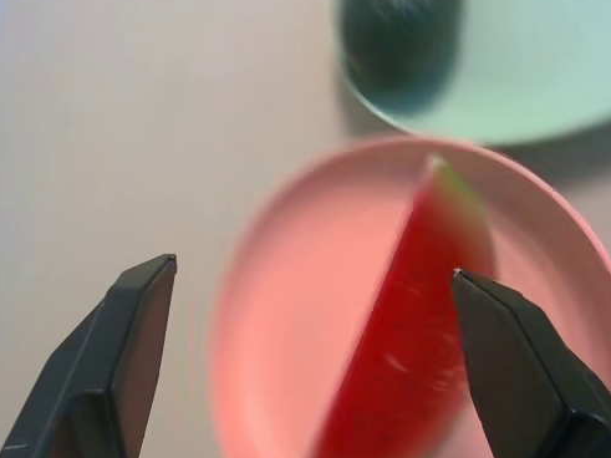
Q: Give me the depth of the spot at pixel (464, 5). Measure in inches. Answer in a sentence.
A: The camera is separated from the spot at pixel (464, 5) by 8.9 in.
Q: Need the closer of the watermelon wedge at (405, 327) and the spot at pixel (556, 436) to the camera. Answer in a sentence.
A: The watermelon wedge at (405, 327) and the spot at pixel (556, 436) differ in depth, and the closer of them is the spot at pixel (556, 436).
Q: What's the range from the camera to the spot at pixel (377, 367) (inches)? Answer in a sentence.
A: Seen from the camera, the spot at pixel (377, 367) lies at a depth of 6.7 in.
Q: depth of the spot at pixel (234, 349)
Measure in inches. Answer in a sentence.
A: The camera is separated from the spot at pixel (234, 349) by 10.1 in.
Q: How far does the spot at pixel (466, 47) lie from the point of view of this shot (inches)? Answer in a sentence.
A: Measured from the camera, the spot at pixel (466, 47) is 8.9 in away.
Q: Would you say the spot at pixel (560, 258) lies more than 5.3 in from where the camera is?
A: Yes.
